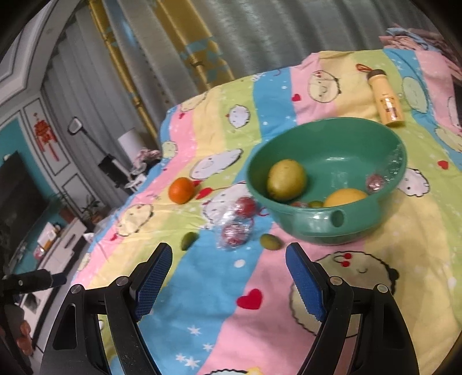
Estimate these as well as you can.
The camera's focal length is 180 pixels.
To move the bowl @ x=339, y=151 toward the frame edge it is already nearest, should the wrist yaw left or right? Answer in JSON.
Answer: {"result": "left"}
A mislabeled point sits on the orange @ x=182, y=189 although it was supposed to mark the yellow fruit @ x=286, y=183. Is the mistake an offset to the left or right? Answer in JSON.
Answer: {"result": "left"}
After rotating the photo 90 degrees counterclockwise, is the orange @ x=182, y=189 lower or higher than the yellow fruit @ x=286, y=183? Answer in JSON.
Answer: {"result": "lower"}
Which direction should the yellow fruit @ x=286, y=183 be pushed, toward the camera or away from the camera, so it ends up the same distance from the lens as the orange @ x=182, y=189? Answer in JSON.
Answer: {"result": "away from the camera"}
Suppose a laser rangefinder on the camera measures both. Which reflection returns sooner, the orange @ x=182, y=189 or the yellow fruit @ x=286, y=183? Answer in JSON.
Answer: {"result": "the yellow fruit"}
